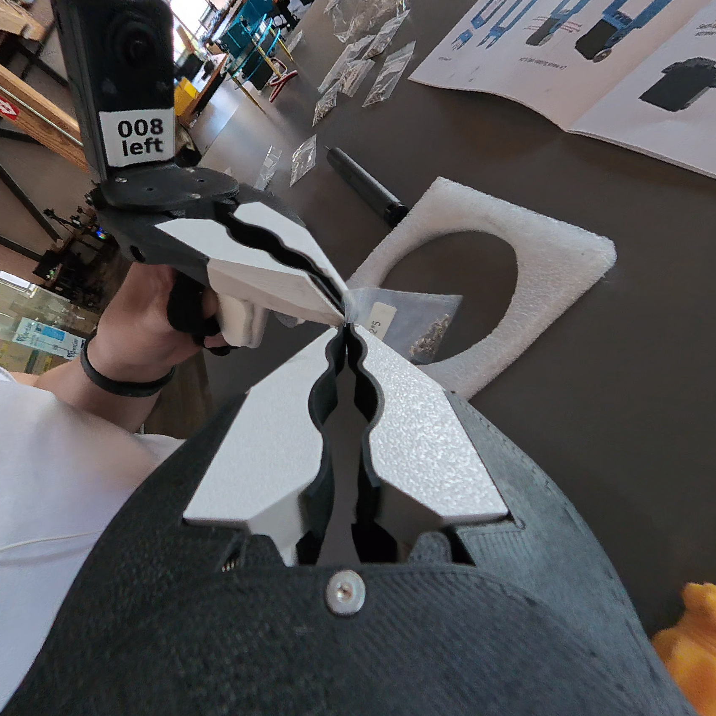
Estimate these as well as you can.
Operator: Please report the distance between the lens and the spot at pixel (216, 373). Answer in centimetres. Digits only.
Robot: 32.0
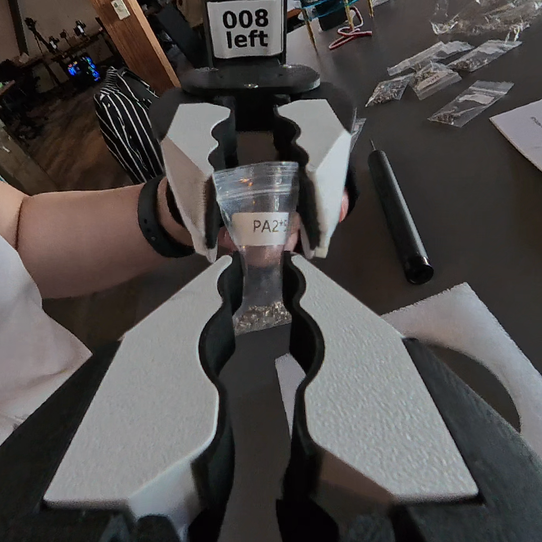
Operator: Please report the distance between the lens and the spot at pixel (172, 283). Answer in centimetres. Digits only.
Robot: 36.6
